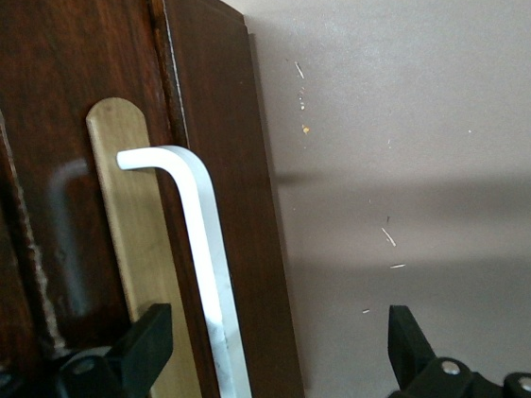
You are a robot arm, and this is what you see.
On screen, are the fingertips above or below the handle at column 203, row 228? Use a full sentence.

In the picture, the fingertips are below the handle at column 203, row 228.

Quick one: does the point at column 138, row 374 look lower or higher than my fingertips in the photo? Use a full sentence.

In the photo, the point at column 138, row 374 appears lower than the fingertips.

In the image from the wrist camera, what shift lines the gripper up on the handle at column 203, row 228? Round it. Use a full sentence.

Lining up the fingers on the handle at column 203, row 228 means moving them 3 centimeters to the left and 4 centimeters up.

